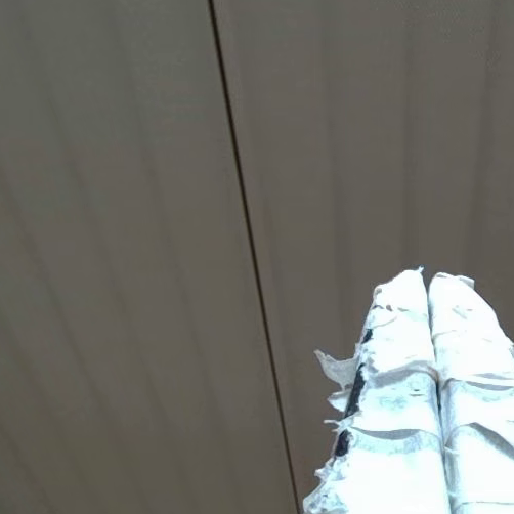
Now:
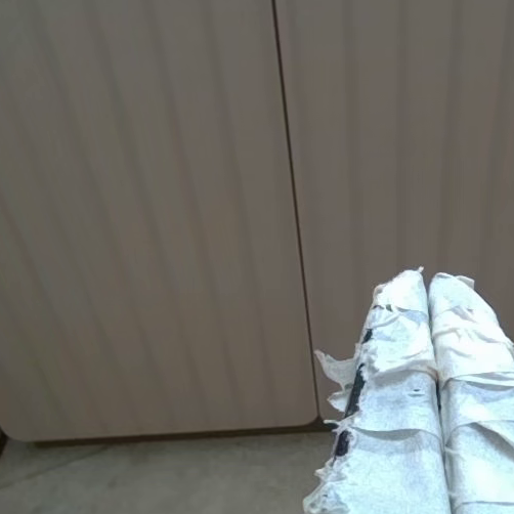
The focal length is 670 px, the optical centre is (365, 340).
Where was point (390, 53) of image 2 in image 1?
[395, 175]
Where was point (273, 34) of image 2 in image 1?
[234, 152]
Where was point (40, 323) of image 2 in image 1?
out of view
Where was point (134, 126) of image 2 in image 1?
[53, 263]
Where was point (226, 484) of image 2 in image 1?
out of view
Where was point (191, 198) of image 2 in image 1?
[136, 342]
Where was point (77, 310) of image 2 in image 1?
[2, 459]
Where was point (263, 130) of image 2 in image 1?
[225, 266]
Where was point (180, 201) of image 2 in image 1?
[122, 345]
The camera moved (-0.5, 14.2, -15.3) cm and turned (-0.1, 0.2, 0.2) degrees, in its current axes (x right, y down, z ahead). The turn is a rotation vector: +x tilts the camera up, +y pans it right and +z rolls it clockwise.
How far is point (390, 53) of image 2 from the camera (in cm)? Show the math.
Match in image 1: (395, 175)
Lens distortion: small
Without the rotation = (395, 175) rotated by (0.1, -0.2, -0.2) degrees = (392, 174)
Disparity in y = 174 − 53 = 121 px
Pixels from centre = 174 − 340 = -166 px
Depth = (focal length × move down − pixels from centre × move ahead) / disparity = (670 × 14.2 − (-166) × (-15.3)) / 121 = (9514 − 2539.8) / 121 = 6974.2 / 121 = 57.6 cm
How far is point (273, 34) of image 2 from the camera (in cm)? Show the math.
Match in image 1: (234, 152)
Lens distortion: small
Without the rotation = (234, 152) rotated by (0.1, -0.2, -0.2) degrees = (231, 151)
Disparity in y = 151 − 34 = 117 px
Pixels from centre = 151 − 340 = -189 px
Depth = (focal length × move down − pixels from centre × move ahead) / disparity = (670 × 14.2 − (-189) × (-15.3)) / 117 = (9514 − 2891.7) / 117 = 6622.3 / 117 = 56.6 cm
